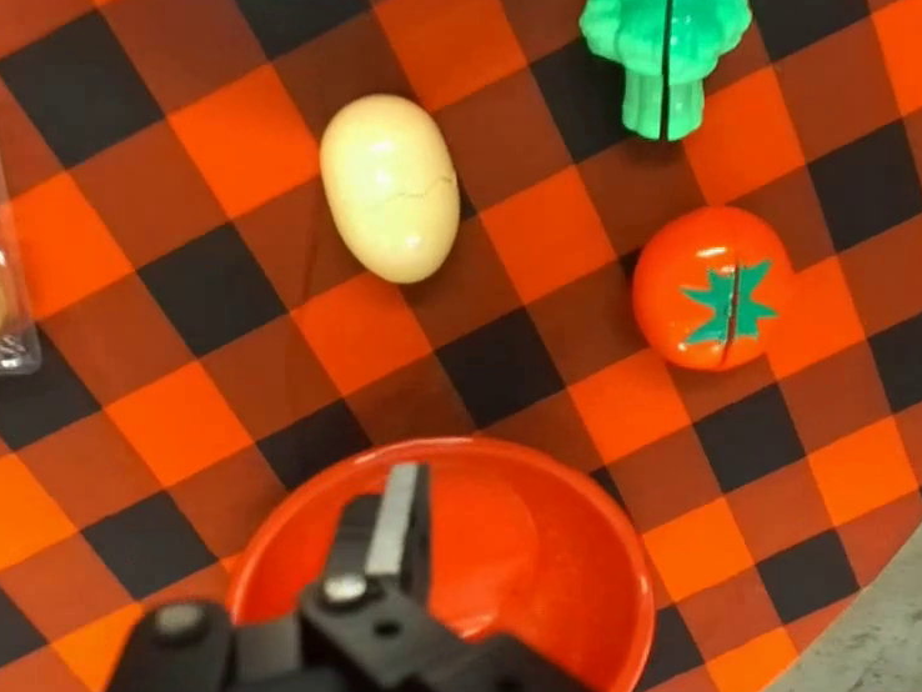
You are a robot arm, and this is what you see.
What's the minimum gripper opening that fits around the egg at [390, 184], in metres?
0.043 metres
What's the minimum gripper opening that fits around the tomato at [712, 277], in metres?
0.056 metres
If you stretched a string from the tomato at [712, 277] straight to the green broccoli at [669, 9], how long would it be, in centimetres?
9.0 centimetres
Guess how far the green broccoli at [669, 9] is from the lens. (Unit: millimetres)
279 millimetres
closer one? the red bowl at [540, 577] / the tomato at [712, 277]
the tomato
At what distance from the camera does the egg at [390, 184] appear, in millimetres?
291 millimetres
